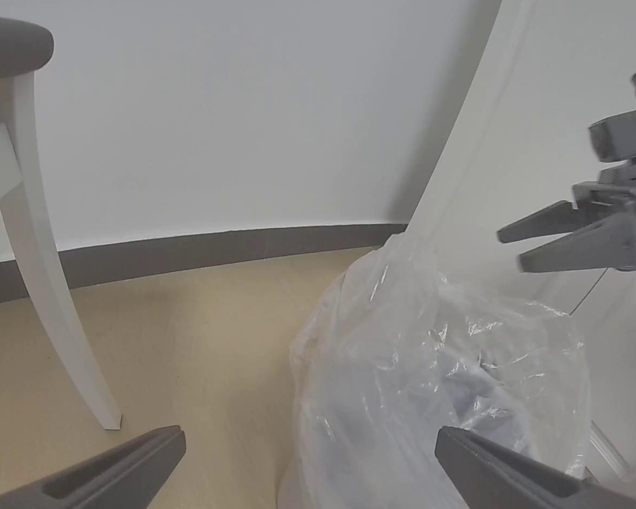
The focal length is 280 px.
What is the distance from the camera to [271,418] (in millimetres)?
386

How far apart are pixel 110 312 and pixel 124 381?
0.540 feet

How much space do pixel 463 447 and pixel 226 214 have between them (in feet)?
2.038

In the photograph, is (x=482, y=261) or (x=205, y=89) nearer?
(x=205, y=89)

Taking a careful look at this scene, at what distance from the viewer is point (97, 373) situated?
244 millimetres

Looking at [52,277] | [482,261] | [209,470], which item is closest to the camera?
[52,277]

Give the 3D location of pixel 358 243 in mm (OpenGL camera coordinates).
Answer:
(137, 38, -949)

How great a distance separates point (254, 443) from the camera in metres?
0.341

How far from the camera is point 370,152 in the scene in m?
0.748

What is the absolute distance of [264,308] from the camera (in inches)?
23.34

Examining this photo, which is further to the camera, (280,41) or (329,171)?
(329,171)

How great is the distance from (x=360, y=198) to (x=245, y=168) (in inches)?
14.92

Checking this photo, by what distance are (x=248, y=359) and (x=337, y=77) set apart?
0.612 m

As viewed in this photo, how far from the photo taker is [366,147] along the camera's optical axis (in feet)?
2.399

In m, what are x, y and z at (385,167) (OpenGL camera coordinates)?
(0.202, 0.262, -0.818)

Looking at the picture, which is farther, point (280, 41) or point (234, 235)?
point (234, 235)

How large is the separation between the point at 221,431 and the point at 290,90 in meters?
0.627

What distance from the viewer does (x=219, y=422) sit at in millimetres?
352

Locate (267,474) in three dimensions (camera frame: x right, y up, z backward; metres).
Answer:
(-0.068, -0.300, -0.307)

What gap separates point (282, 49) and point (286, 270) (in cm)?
51.1

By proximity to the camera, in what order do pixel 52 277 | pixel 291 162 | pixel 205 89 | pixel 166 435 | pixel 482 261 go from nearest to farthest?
pixel 166 435
pixel 52 277
pixel 205 89
pixel 482 261
pixel 291 162

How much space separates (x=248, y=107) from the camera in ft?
1.663

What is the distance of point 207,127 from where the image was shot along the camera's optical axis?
1.590 ft
